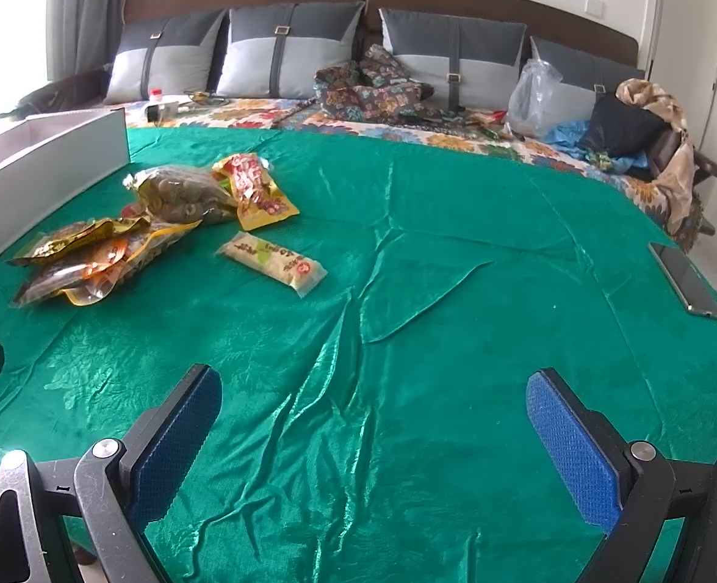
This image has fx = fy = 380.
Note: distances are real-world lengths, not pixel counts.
1. Work out how far the spot at pixel [468, 118] is from the spot at pixel [379, 186].
~88.4 cm.
2. How far is the spot at pixel [587, 171] from where the picture was taken?
~95.8 cm.
3. Less than 27 cm from the camera: is that where the spot at pixel [379, 186] is? Write 1 for yes and 0 for no.
0
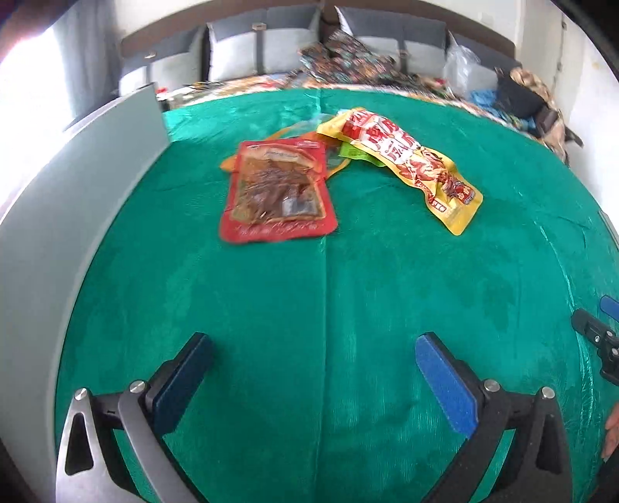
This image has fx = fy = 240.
4. Work out how far the spot at pixel [347, 399] is from the spot at pixel [351, 458].
~2.9 cm.
5. How far is the spot at pixel [351, 458] from where the picture was taken?
~7.9 cm.
6. Less than 10 cm from the camera: is that where the spot at pixel [498, 141] is? Write 1 for yes and 0 for no.
0
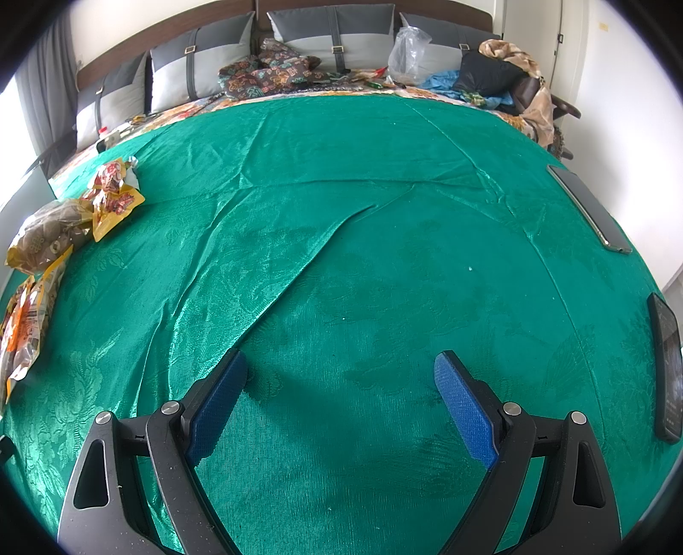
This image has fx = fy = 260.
7. Work out how far the spot at pixel [460, 139] is from the spot at pixel [514, 261].
~22.8 cm.
8. How far is the spot at pixel [300, 127] from where the picture was taken?
~30.3 cm.
9. Less than 14 cm from the camera: is that where the spot at pixel [460, 139] is? Write 1 for yes and 0 for no.
0
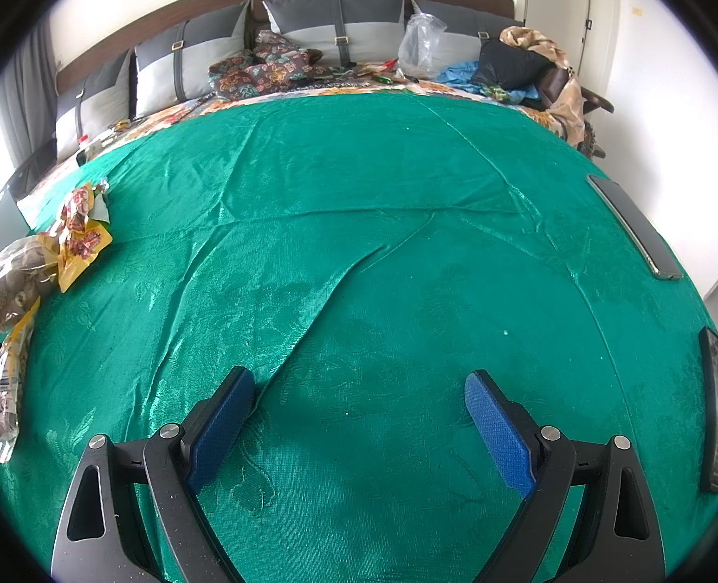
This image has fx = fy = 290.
10. Work out how far the spot at pixel [442, 172] is from the spot at pixel [381, 460].
~22.2 cm.
11. How far is the spot at pixel [381, 460] from where the picture was taken?
~9.7 cm.
12. Less than 6 cm from the camera: is that where the spot at pixel [554, 302] is? Write 1 for yes and 0 for no.
0
